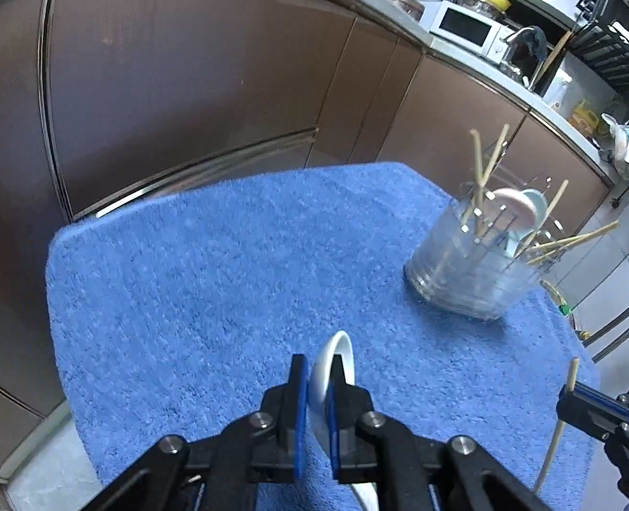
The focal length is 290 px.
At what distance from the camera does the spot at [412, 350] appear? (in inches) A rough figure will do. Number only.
9

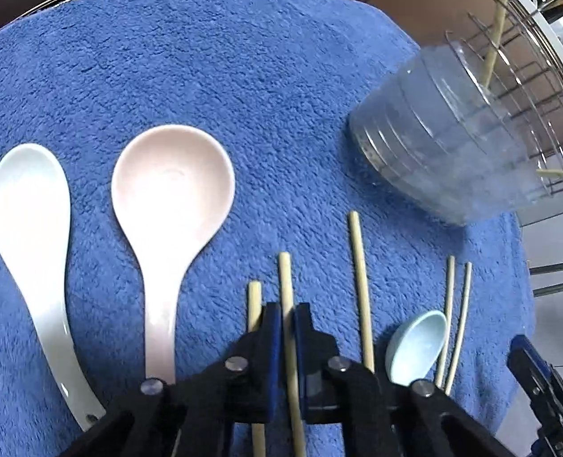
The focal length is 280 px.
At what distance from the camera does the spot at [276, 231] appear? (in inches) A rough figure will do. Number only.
5

